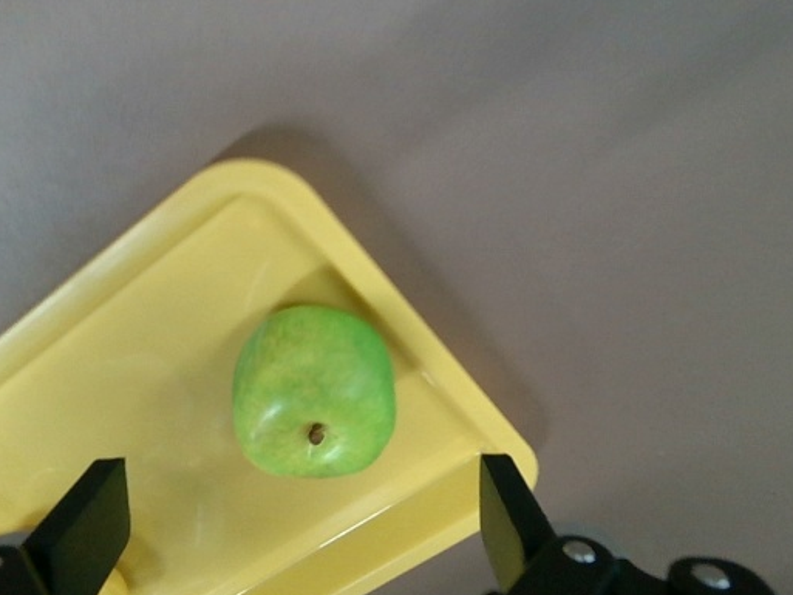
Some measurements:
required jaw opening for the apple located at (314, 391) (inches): 3
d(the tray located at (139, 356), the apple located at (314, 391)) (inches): 4
